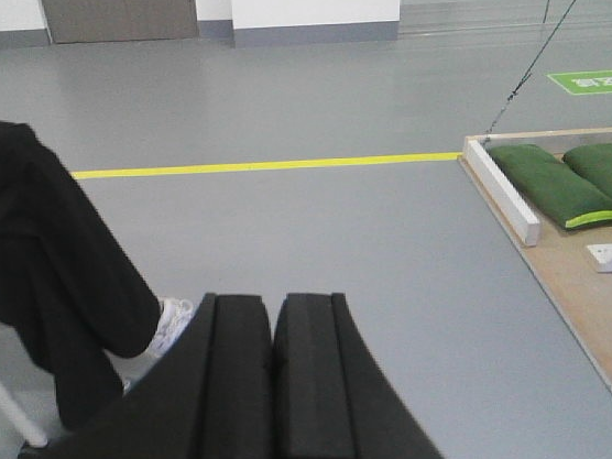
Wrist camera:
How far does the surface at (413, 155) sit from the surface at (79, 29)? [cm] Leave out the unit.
248.5
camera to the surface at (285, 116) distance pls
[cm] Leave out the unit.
238.4
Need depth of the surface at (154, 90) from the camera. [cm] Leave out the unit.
270.2
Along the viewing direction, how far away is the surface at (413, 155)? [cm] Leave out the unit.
205.7
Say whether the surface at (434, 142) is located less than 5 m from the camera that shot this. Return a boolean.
true
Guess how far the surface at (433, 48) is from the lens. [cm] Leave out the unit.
304.2
